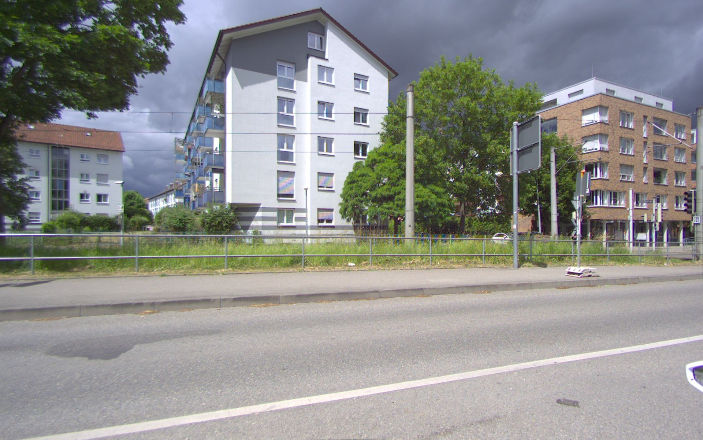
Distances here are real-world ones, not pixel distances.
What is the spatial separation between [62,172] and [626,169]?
7074 cm

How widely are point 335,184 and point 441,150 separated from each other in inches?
339

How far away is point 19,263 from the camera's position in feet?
27.9

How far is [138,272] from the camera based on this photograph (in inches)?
326

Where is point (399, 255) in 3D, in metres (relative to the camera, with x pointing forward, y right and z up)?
(11.88, 1.49, -1.02)

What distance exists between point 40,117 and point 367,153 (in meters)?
18.8

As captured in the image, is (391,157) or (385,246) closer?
(385,246)

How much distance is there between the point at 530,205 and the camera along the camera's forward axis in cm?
3704

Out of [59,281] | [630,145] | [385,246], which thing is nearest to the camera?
[59,281]

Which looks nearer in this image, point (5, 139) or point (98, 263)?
point (98, 263)

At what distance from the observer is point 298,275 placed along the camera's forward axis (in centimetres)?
842

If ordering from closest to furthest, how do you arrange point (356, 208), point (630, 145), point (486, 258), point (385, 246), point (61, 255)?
1. point (61, 255)
2. point (385, 246)
3. point (486, 258)
4. point (356, 208)
5. point (630, 145)

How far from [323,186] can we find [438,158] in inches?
358

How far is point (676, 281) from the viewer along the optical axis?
9.93m

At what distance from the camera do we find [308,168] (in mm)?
27875

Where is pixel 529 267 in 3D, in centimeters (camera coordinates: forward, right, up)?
(1120, 546, -132)

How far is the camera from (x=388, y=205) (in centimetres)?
2358

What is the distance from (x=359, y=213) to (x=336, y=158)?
475 centimetres

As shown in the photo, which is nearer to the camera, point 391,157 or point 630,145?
point 391,157

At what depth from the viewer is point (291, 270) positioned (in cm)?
916

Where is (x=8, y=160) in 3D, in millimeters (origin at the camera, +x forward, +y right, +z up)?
(31149, -29816, 5153)

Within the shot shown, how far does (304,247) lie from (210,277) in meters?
3.32

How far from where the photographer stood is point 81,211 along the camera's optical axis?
151ft
